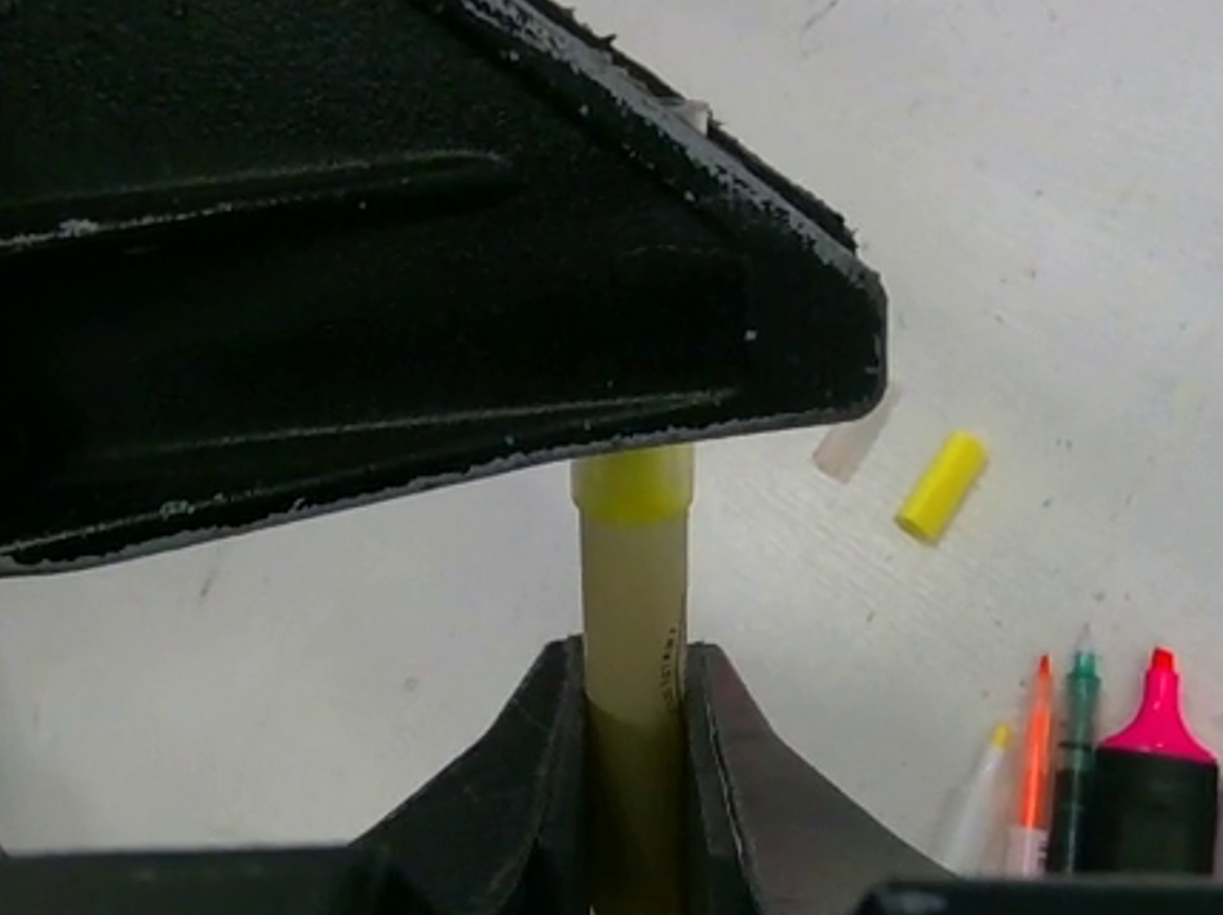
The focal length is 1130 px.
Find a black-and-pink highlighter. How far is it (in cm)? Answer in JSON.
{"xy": [1153, 799], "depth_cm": 26.2}
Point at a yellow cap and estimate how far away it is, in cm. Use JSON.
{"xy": [925, 514], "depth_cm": 31.5}
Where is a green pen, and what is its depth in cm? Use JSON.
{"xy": [1084, 671], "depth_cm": 28.6}
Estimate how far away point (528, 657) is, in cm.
34.7
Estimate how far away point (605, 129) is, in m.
0.082
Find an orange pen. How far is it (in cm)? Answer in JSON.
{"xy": [1027, 842], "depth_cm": 27.4}
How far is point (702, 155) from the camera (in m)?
0.084
